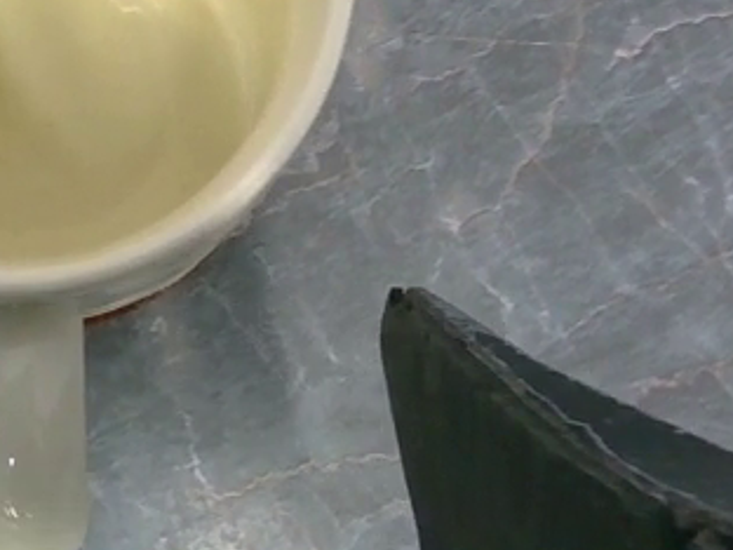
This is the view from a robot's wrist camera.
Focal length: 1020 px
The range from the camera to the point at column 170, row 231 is 125 millimetres.
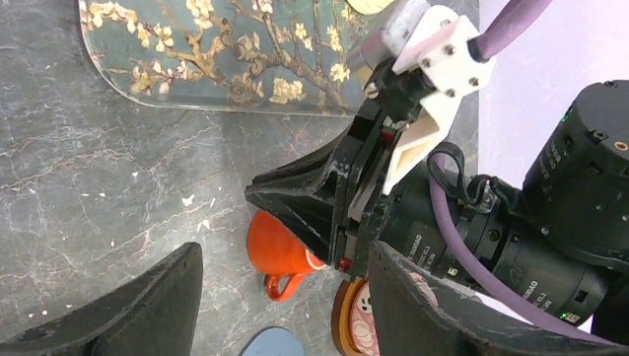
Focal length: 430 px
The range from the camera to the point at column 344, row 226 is 232 millimetres.
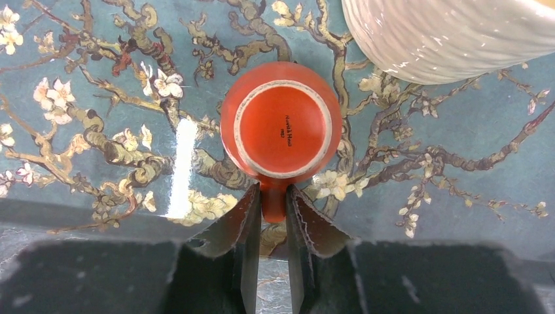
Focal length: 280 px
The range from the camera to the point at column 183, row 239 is 177 millimetres.
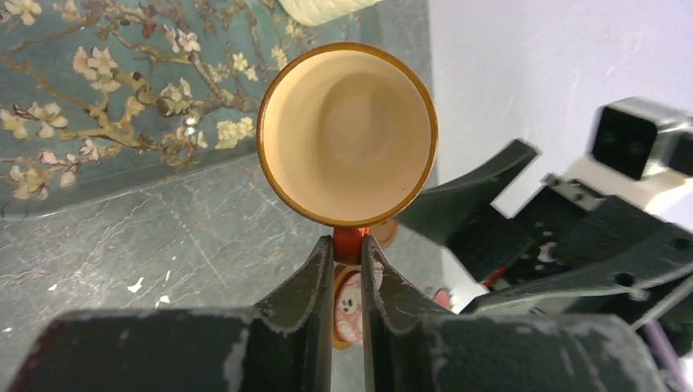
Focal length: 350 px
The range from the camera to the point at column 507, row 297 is 165 millimetres.
